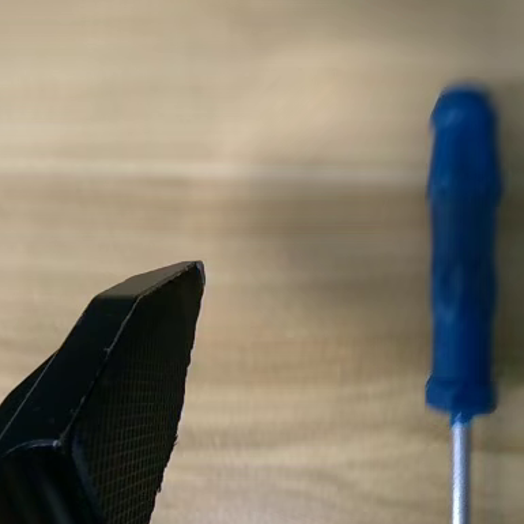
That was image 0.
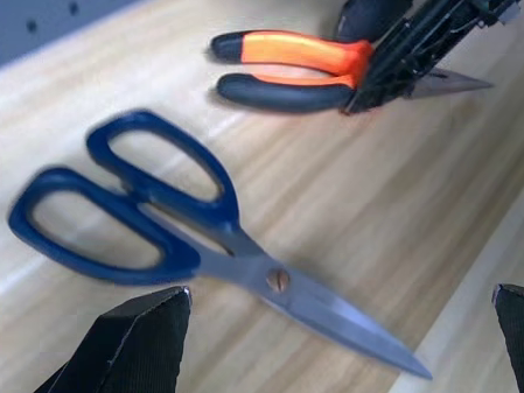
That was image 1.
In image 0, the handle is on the right.
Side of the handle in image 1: left.
